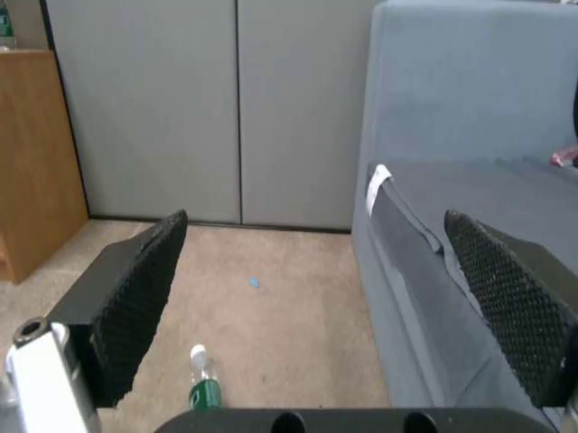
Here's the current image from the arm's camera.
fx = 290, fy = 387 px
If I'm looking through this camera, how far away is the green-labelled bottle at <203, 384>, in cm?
54.6 cm
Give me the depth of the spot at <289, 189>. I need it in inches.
40.8 in
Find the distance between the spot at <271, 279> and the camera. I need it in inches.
34.2 in
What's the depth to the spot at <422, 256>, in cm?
43.4 cm
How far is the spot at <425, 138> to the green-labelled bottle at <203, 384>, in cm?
67.2 cm
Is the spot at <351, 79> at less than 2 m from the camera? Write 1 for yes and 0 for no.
1
